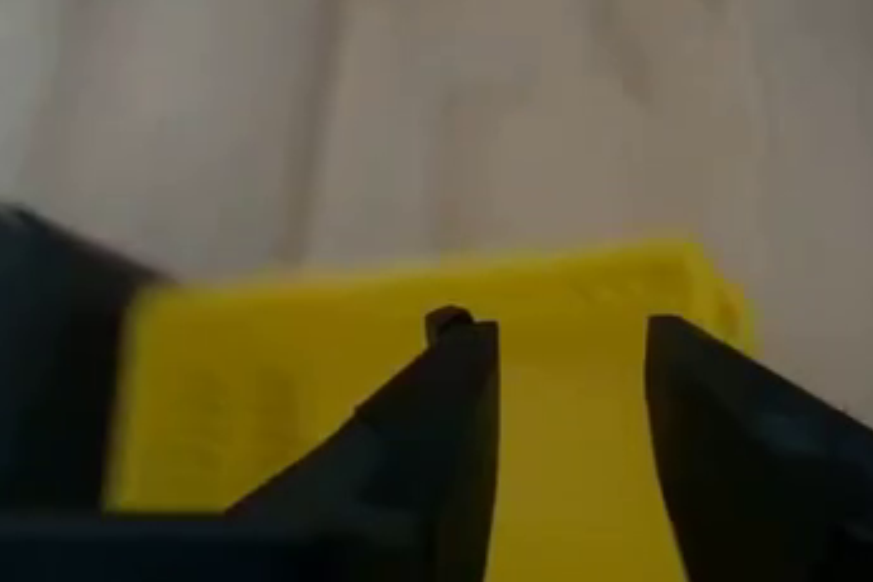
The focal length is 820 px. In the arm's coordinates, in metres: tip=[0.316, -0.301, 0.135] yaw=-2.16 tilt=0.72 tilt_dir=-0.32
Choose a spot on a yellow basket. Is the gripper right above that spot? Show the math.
Yellow basket: pixel (256, 358)
Going straight down, the gripper lands at: (655, 438)
Gap right in the picture: about -0.117 m
Gap up in the picture: about 0.023 m
Picture right, in the arm's axes = (cos(yaw), sin(yaw)) = (cos(-2.16), sin(-2.16)) = (-0.556, -0.831)
Picture up, in the arm's axes = (-sin(yaw), cos(yaw)) = (0.831, -0.556)
Move = gap right * picture right + gap up * picture up = -0.117 * (-0.556, -0.831) + 0.023 * (0.831, -0.556) = (0.084, 0.084) m
Goal = tip + move = (0.316, -0.301) + (0.084, 0.084) = (0.400, -0.217) m
Length of the move = sqrt(0.084^2 + 0.084^2) = 0.119 m
Lined up (within 0.02 m)? 0.119 >= 0.02, so no
